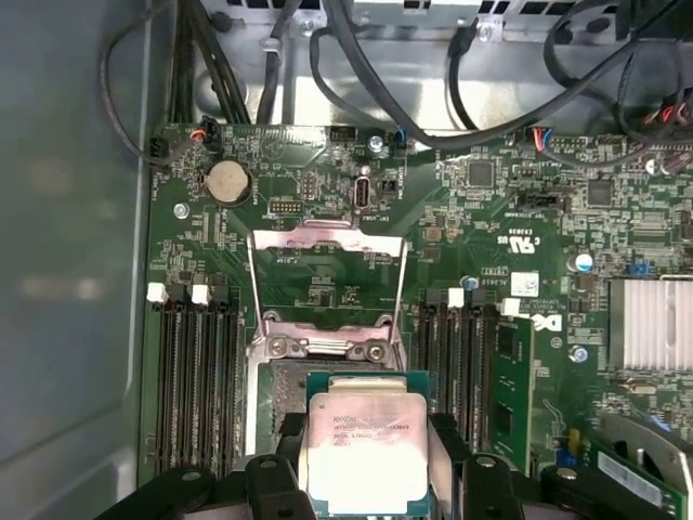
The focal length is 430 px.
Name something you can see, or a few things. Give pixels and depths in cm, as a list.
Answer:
- cpu cover (326, 231): 20.7 cm
- coin battery (227, 181): 20.5 cm
- finned heat sink (649, 324): 19.2 cm

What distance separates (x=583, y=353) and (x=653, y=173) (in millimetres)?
94

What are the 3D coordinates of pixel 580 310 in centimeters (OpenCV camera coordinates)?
(11.4, 2.2, 20.5)

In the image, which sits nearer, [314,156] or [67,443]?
[67,443]

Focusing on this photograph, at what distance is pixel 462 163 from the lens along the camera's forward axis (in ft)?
0.688

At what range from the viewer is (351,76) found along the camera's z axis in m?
0.226

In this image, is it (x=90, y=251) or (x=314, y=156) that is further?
(x=314, y=156)

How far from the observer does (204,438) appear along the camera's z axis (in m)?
0.205

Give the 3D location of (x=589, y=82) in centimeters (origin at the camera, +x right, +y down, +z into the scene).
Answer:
(11.1, -8.2, 19.2)

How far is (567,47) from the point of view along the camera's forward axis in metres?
0.225

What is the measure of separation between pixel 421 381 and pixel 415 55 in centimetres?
16.8

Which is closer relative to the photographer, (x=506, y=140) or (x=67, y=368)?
(x=67, y=368)

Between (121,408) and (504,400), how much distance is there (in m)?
0.173

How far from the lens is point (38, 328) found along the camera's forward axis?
0.467 ft

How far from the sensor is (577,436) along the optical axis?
0.632 ft

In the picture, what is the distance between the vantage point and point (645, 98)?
21.2 cm

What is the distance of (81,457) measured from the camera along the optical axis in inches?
6.62

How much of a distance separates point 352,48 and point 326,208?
0.078 meters
